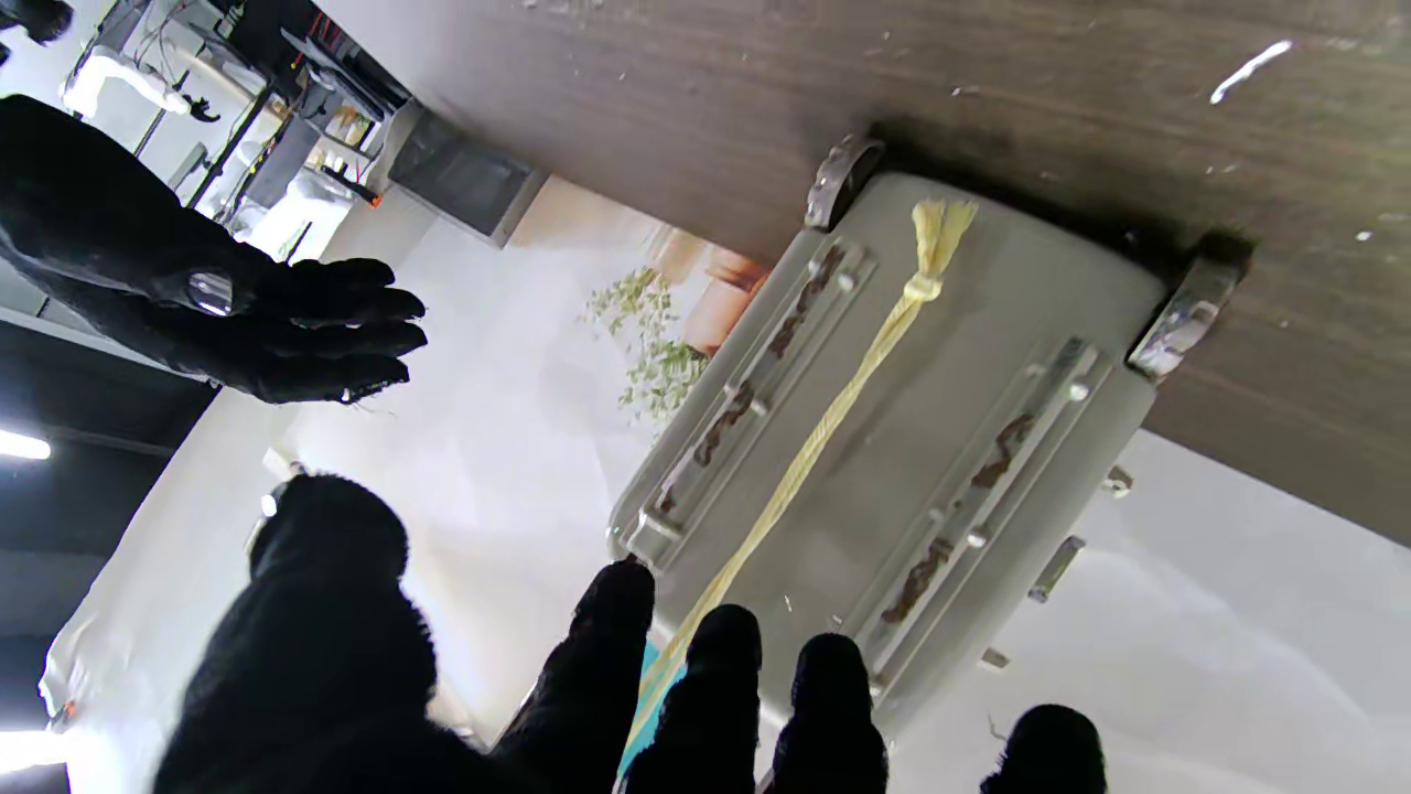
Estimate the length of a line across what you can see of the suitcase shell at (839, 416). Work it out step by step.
True size: about 17.7 cm
Edges: (727, 340), (1048, 557)
Size in the image = sqrt((1048 - 727)^2 + (557 - 340)^2) = 387 px
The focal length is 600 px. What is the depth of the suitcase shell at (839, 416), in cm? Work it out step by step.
Depth = focal length * true size / size in the image = 600 * 17.7 / 387 = 27.4 cm
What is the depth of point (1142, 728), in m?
0.376
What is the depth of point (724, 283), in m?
0.633
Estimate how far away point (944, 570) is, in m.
0.252
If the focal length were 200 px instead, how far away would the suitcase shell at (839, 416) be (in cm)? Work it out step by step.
Depth = focal length * true size / size in the image = 200 * 17.7 / 387 = 9.1 cm
